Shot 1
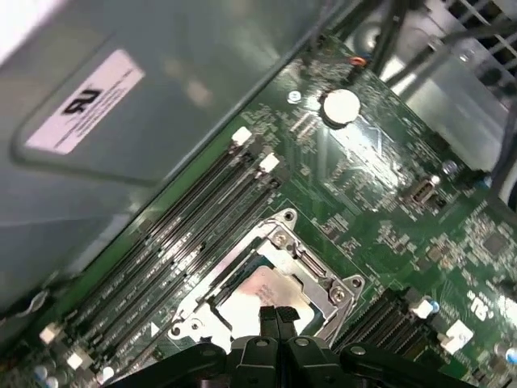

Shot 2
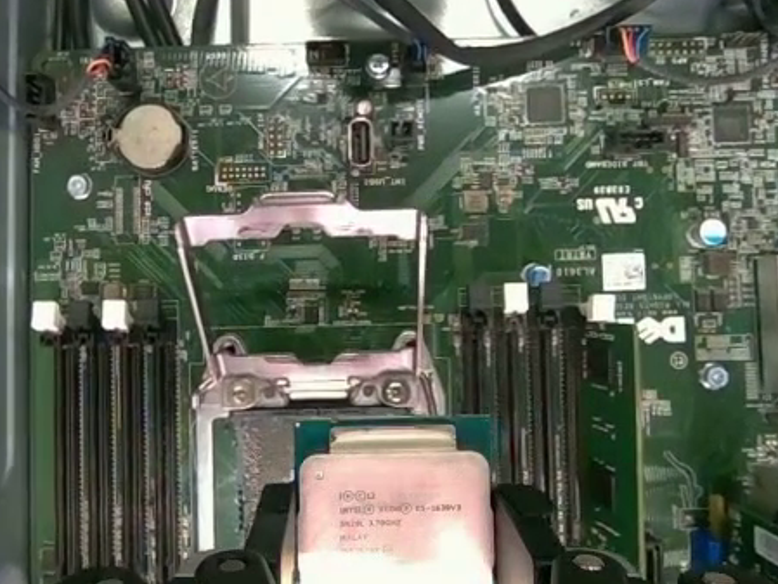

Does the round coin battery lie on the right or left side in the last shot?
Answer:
left
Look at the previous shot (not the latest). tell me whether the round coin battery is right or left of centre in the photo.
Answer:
right
